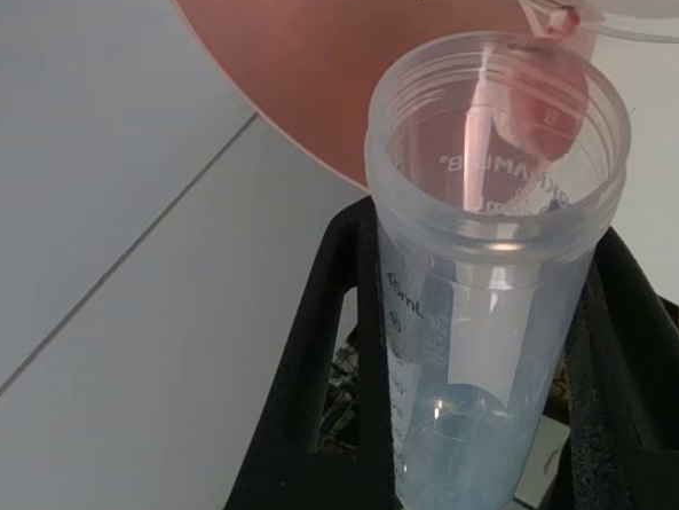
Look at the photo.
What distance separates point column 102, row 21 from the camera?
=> 32.7 cm
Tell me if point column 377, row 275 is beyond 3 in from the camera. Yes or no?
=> Yes
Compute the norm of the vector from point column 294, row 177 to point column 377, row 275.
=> 41.8 cm
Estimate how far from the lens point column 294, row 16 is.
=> 28.1 cm
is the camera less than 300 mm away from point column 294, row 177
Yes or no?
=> No
